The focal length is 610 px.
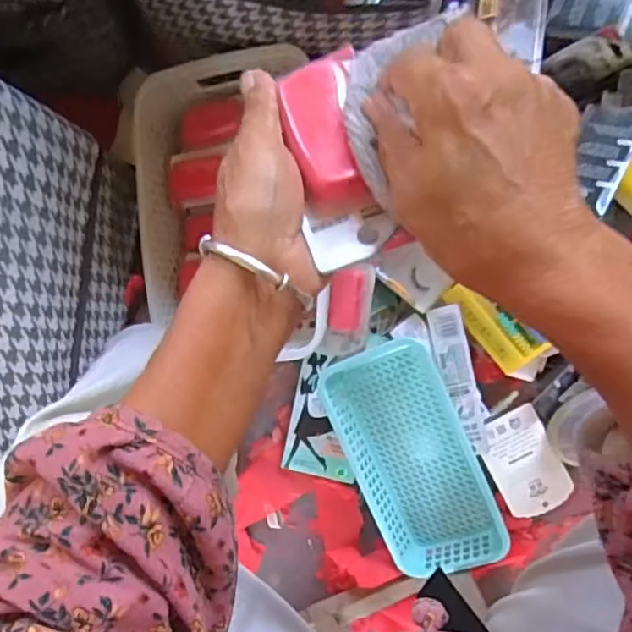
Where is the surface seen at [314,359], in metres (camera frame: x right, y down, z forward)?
(-0.004, 0.058, 0.736)

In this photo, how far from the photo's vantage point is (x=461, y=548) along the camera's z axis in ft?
2.27

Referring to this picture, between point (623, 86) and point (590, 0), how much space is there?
0.09 metres

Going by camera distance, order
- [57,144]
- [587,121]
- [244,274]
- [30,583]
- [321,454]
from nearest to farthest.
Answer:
[30,583], [244,274], [57,144], [587,121], [321,454]

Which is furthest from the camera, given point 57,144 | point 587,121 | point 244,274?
point 587,121

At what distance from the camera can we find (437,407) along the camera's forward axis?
0.70 meters

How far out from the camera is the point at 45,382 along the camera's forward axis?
1.747 ft

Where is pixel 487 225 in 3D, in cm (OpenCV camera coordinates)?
(6.4, -3.0, 25.2)

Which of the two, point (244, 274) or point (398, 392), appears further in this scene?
point (398, 392)

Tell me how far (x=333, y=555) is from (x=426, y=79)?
1.986ft

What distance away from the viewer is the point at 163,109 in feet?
2.24

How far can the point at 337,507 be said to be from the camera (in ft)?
2.40

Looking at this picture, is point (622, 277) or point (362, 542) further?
point (362, 542)

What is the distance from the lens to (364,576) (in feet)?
2.28

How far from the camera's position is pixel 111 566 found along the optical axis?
244 millimetres

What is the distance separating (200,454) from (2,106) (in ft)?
1.11

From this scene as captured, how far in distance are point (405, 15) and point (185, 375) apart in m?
0.44

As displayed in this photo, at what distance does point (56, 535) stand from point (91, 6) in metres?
0.59

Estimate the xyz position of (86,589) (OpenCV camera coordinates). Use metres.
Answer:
(-0.098, 0.117, 0.234)

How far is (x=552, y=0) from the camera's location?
0.69 meters

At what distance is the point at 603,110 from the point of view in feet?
2.16

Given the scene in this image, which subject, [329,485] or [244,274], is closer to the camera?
[244,274]

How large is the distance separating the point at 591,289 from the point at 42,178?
0.43 m
